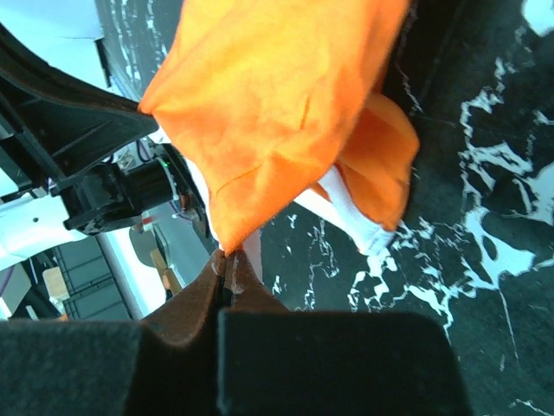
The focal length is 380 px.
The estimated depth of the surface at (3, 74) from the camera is 7.9 in.
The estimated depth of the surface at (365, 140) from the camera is 6.4 in.
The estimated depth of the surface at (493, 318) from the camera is 6.3 in.
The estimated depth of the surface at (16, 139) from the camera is 9.2 in.
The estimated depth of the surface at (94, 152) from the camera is 10.5 in.
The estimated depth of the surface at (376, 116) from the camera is 6.1 in.
